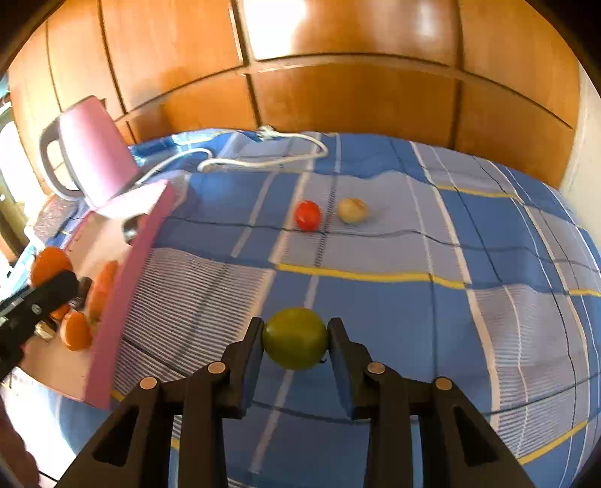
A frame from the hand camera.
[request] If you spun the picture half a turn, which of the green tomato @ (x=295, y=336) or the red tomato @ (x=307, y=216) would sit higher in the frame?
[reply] The green tomato
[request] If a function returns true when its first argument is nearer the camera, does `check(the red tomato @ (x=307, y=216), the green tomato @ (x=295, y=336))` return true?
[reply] No
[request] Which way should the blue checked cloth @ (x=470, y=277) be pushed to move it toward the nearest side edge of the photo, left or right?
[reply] Right
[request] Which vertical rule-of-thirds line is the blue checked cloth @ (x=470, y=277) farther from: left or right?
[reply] Left
